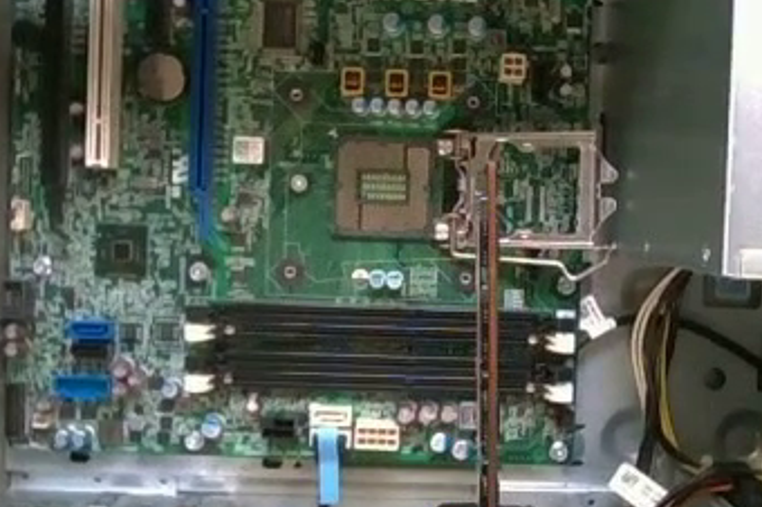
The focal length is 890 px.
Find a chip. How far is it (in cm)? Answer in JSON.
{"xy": [382, 176], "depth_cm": 37.6}
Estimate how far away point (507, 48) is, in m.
0.376
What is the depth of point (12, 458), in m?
0.384
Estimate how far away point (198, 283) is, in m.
0.377
